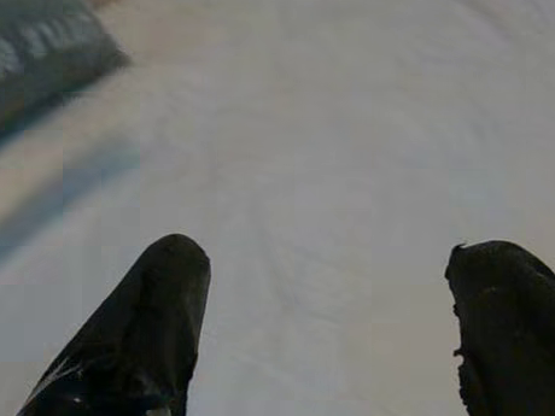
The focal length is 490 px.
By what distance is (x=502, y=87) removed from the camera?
1.294 feet

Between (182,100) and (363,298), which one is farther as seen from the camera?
(182,100)

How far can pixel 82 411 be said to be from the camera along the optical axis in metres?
0.059

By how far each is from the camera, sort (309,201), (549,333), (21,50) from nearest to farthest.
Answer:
(549,333) < (309,201) < (21,50)

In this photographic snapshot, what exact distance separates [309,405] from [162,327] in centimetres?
18.1

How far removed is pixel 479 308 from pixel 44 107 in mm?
447

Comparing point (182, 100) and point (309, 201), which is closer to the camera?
point (309, 201)

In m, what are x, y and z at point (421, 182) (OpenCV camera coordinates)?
(0.099, -0.017, 0.331)

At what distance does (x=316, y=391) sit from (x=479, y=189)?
0.173m

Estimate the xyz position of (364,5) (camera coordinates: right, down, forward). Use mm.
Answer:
(98, -226, 545)

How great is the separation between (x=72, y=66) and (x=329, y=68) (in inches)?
9.31

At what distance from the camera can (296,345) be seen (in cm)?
25.8

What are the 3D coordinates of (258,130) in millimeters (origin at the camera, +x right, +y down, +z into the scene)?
(-15, -63, 405)

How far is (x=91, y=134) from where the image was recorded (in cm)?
44.4

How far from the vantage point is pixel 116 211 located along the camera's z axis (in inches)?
14.07

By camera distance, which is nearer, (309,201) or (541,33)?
(309,201)

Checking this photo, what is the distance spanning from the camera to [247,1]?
608 millimetres

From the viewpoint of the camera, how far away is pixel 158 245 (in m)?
0.098

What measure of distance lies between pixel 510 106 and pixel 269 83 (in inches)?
8.27

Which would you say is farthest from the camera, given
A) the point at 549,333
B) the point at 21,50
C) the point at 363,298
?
the point at 21,50

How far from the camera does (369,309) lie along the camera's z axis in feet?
0.872

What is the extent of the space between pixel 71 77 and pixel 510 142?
380mm

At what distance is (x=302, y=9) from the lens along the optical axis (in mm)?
563
